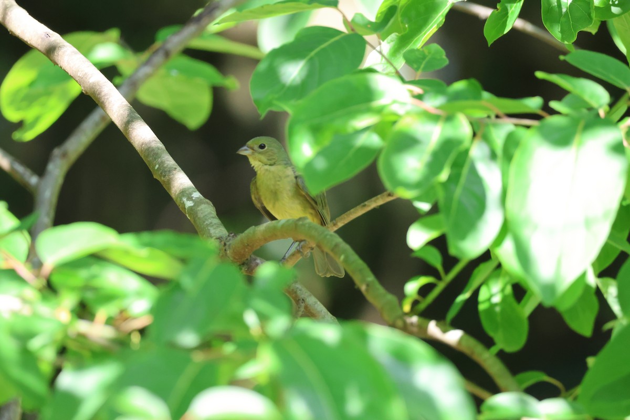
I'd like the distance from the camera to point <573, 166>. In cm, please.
71.0cm
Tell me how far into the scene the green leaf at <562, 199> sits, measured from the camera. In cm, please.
70.4cm
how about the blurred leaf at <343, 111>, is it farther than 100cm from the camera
No
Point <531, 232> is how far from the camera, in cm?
70.1cm
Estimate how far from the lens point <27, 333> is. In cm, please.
66.5cm
